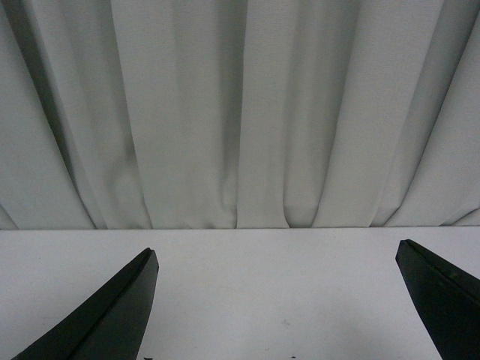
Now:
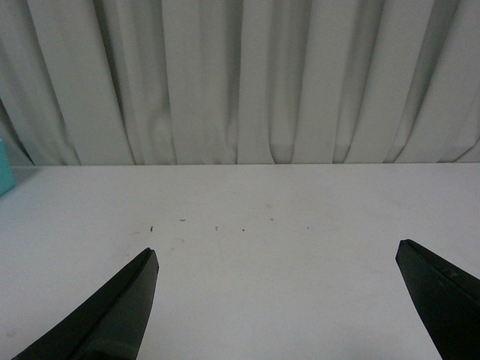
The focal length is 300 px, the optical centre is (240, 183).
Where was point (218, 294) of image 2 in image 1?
[217, 294]
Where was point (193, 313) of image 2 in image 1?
[192, 313]
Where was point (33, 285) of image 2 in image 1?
[32, 285]
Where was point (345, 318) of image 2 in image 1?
[344, 318]
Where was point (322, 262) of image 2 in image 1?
[321, 261]
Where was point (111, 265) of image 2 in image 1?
[110, 265]
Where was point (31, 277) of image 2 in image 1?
[30, 277]
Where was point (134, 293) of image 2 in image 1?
on the gripper
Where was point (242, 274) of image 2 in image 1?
[241, 273]
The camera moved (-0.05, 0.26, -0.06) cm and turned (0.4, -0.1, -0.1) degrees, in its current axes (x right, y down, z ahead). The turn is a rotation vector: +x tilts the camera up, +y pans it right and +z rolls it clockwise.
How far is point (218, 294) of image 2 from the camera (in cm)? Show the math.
Same point in image 1: (217, 294)
Lens distortion: small
With the camera's turn undone = (217, 294) rotated by (-0.4, 0.1, 0.1) degrees = (217, 296)
Shift in y = 296 − 294 = 2 px, too small to triangulate
Estimated depth ≈ 40.3 cm
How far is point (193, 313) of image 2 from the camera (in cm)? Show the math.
Same point in image 1: (192, 313)
Lens distortion: small
With the camera's turn undone = (192, 313) rotated by (-0.4, 0.1, 0.1) degrees = (192, 315)
Shift in y = 315 − 313 = 2 px, too small to triangulate
Estimated depth ≈ 37.8 cm
